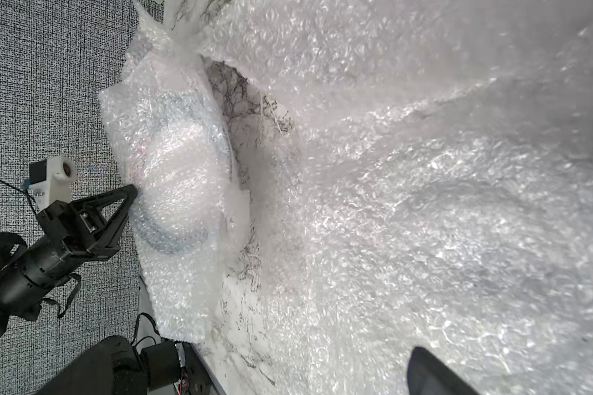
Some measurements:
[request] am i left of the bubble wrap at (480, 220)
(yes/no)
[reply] yes
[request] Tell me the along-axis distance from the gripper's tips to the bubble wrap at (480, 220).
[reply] 8.5 centimetres
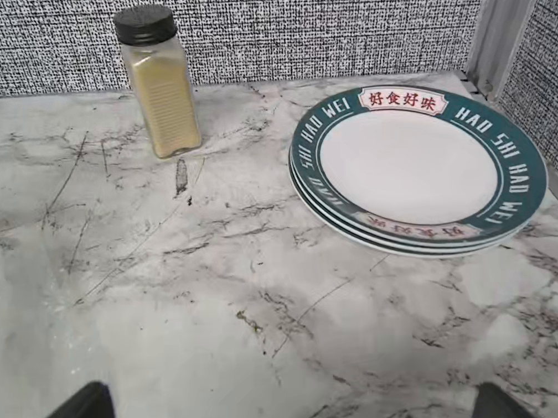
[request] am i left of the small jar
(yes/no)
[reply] no
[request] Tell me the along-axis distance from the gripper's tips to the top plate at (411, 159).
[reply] 23.3 centimetres
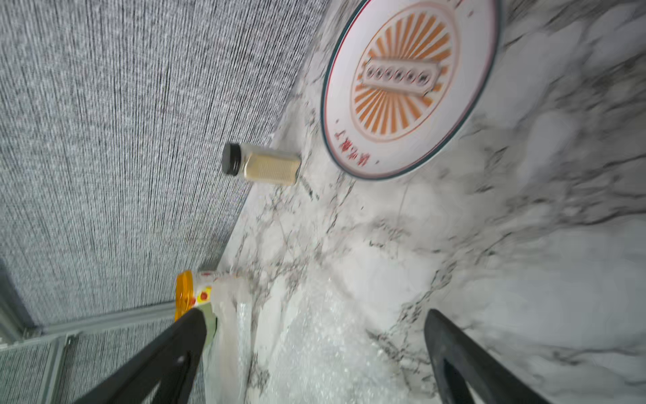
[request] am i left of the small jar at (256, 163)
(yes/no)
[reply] no
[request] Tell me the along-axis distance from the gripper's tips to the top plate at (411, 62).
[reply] 17.2 centimetres
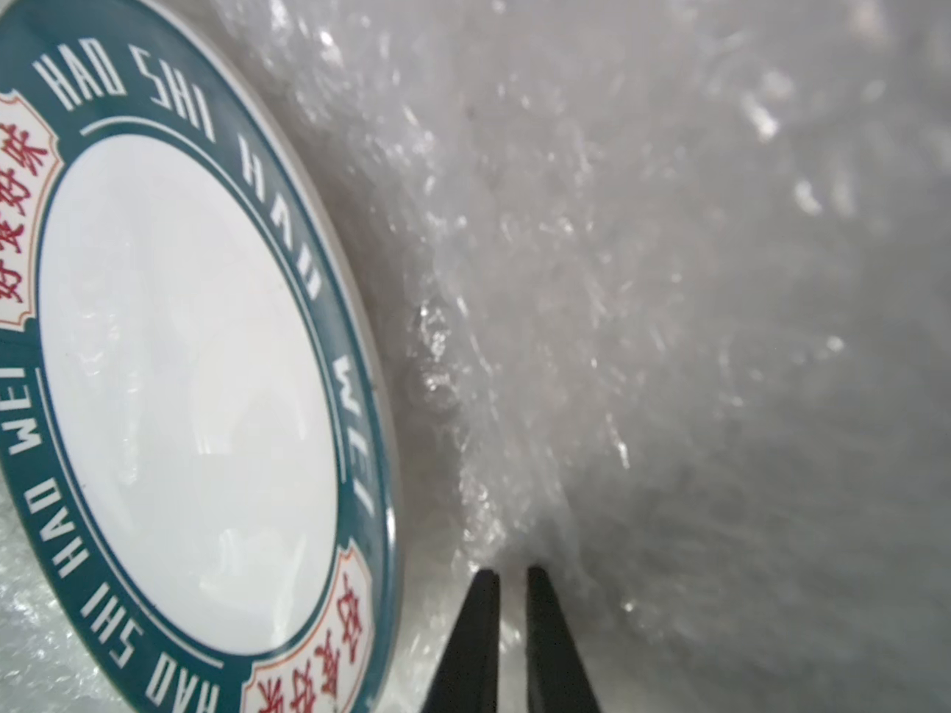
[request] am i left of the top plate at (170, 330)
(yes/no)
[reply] no
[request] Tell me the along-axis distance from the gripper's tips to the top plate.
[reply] 5.5 centimetres
